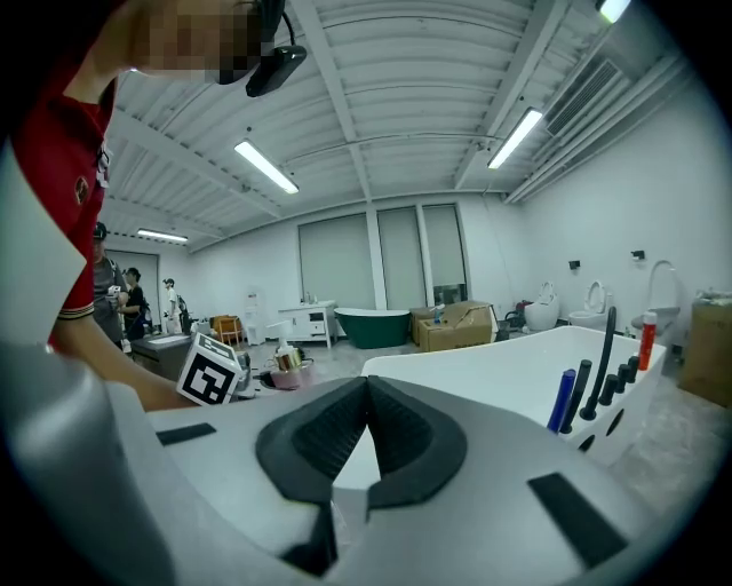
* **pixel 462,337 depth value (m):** 1.81
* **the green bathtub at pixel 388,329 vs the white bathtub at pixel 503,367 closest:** white bathtub
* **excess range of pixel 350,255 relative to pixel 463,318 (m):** 1.82
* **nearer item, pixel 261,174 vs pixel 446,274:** pixel 261,174
